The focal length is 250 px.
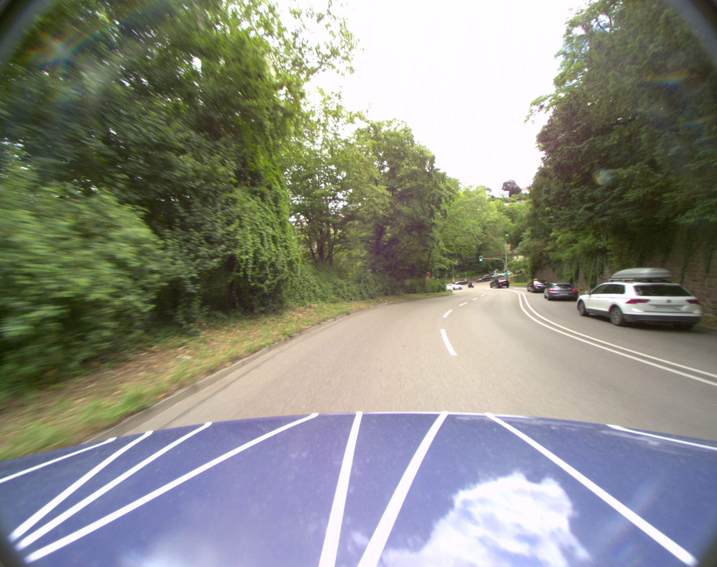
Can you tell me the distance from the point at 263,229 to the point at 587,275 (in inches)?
1167

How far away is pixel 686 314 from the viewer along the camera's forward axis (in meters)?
7.35

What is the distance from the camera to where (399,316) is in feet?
38.1

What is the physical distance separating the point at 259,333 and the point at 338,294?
782cm

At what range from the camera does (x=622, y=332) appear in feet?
27.5

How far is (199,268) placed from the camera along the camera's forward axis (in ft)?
17.4

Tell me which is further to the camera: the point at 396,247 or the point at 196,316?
the point at 396,247

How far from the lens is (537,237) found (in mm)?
39931

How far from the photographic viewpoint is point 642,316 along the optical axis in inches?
310

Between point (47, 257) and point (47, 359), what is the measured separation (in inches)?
49.4

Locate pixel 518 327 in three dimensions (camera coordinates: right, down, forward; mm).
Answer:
(5741, 1502, 9102)

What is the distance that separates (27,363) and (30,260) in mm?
1288

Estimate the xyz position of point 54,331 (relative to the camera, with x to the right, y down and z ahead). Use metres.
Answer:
(-3.26, 0.48, 2.69)

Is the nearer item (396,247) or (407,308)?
(407,308)

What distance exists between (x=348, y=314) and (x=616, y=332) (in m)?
9.57

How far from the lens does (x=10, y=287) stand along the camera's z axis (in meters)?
2.40

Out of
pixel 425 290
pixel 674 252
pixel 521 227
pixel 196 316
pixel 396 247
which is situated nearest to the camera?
pixel 196 316

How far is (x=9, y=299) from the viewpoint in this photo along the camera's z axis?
239cm

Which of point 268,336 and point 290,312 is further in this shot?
point 290,312

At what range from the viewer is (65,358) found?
10.5 ft

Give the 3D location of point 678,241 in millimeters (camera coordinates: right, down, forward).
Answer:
(13877, -1966, 10983)

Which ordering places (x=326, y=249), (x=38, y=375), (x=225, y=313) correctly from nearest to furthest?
(x=38, y=375)
(x=225, y=313)
(x=326, y=249)

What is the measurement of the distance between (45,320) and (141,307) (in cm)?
106
